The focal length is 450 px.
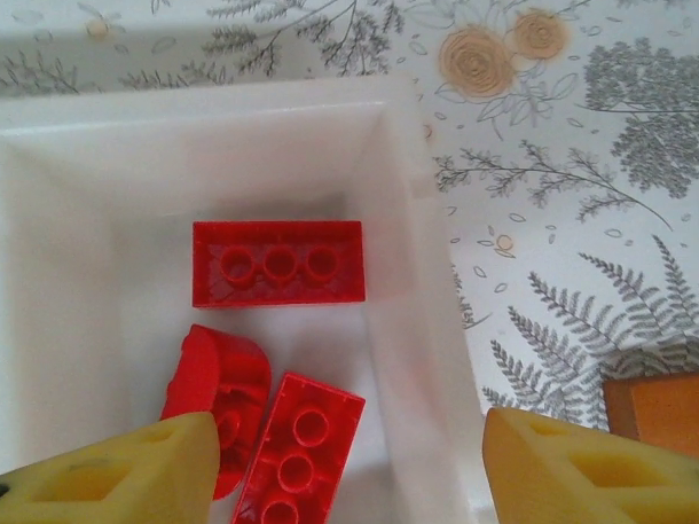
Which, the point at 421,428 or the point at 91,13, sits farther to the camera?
the point at 91,13

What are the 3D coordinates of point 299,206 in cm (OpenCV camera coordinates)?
(-2.2, -2.4, 19.3)

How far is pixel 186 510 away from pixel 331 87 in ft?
0.349

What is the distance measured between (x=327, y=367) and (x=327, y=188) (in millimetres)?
74

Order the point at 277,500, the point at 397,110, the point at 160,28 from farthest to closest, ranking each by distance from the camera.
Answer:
the point at 160,28
the point at 277,500
the point at 397,110

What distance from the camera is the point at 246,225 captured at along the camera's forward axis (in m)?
0.167

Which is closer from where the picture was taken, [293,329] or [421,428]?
[421,428]

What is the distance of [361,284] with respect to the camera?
17.3 cm

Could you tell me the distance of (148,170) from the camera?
0.451 ft

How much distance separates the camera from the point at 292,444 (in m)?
0.161

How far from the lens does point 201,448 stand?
0.083 m

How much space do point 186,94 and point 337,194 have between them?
0.087 meters

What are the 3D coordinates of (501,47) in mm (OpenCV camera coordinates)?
(79, -111, 230)

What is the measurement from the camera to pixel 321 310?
0.191m

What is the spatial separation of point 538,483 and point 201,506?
60 mm

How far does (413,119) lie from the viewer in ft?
0.423

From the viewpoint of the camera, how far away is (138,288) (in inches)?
7.04

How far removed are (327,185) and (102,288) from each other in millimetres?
92

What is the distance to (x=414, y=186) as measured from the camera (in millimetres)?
126

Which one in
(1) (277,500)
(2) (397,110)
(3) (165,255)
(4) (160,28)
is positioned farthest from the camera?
(4) (160,28)

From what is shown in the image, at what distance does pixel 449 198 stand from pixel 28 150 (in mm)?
163

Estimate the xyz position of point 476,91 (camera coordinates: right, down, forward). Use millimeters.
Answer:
(63, -86, 224)

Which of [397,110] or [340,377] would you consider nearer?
[397,110]
